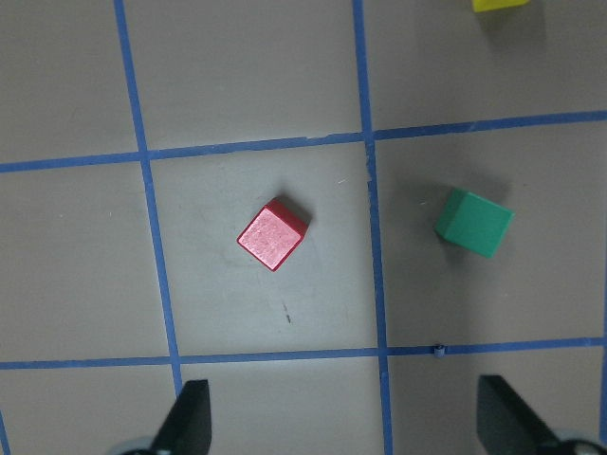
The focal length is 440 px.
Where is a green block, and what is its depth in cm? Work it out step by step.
Location: (472, 222)
Endpoints: (444, 209), (503, 236)
Apparent size = sqrt((503 - 444)^2 + (236 - 209)^2) = 65 px
True size: about 5.9 cm
Depth = focal length * true size / apparent size = 440 * 5.9 / 65 = 39.9 cm
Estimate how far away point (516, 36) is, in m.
0.418
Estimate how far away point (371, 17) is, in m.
0.423
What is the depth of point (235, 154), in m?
0.465
